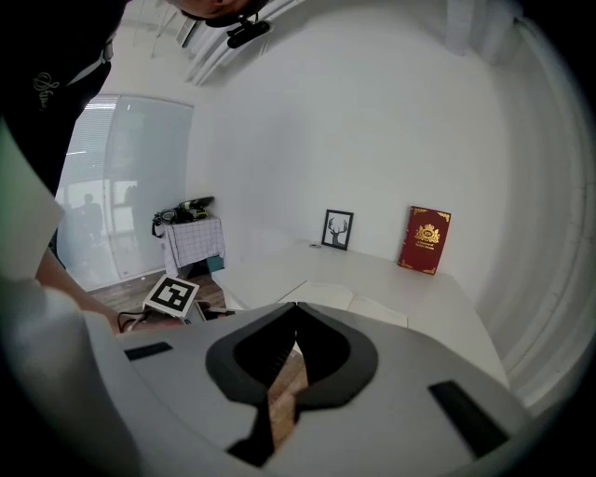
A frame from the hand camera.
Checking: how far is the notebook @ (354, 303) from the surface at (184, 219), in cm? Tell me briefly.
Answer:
distance from the notebook @ (354, 303) to the surface at (184, 219) is roughly 190.6 cm
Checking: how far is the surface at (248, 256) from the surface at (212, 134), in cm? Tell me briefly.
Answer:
distance from the surface at (248, 256) to the surface at (212, 134) is roughly 164.9 cm
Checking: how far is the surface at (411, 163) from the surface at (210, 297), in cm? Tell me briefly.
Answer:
distance from the surface at (411, 163) to the surface at (210, 297) is roughly 205.6 cm
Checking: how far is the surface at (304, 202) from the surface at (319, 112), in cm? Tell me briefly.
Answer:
distance from the surface at (304, 202) to the surface at (319, 112) is roughly 56.6 cm
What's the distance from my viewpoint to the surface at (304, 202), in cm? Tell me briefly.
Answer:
The depth of the surface at (304, 202) is 85.0 cm.
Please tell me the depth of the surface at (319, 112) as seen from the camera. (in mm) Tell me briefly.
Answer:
The surface at (319, 112) lies at roughly 673 mm from the camera.
